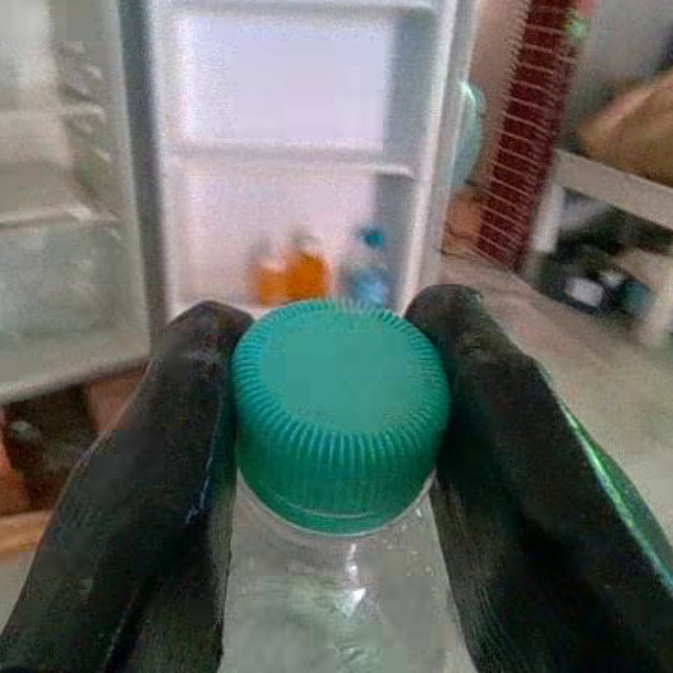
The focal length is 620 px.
Edge to edge, the green ribbed cap @ (341, 388) spans 26 millimetres.
